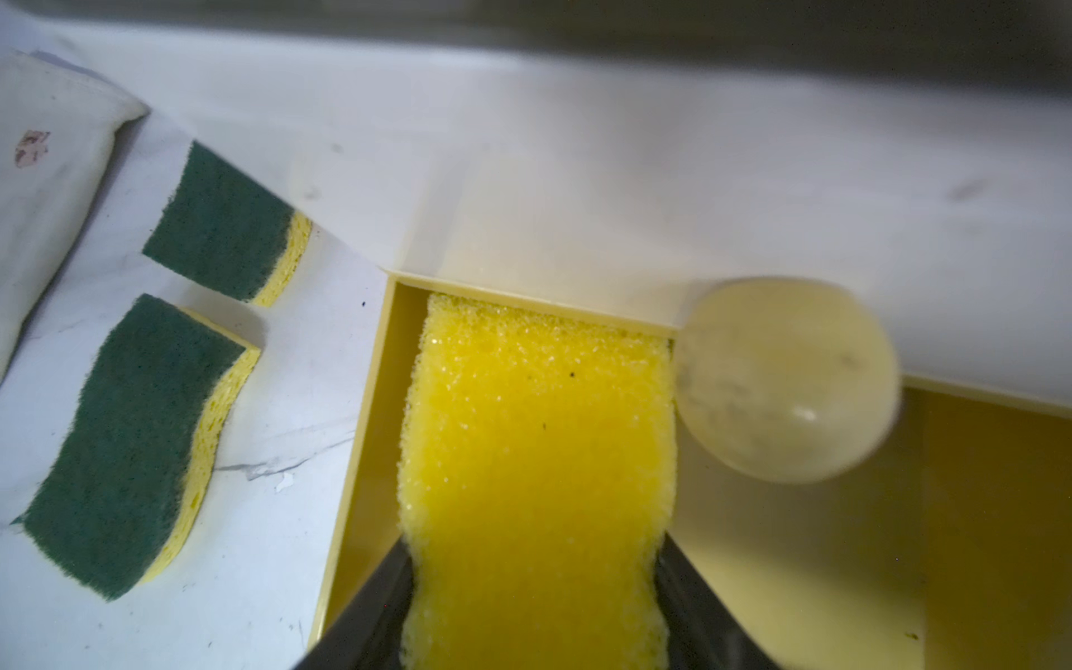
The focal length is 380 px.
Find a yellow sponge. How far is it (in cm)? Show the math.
Location: (537, 468)
Endpoints: (398, 481), (674, 487)
Apparent span = sqrt((674 - 398)**2 + (487 - 481)**2) = 276 px
Physical span ~ 6.3 cm
Distance from the camera = focal length * physical span / apparent span = 380 * 6.3 / 276 = 8.7 cm
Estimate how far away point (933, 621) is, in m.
0.13
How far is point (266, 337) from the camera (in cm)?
19.5
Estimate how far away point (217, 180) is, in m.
0.19
